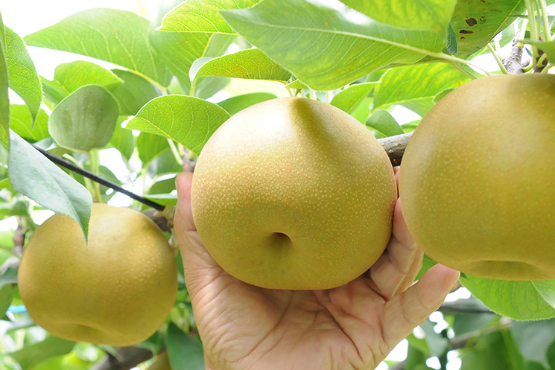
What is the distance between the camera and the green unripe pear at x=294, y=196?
13.8 inches.
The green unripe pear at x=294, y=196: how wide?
4.0 inches.
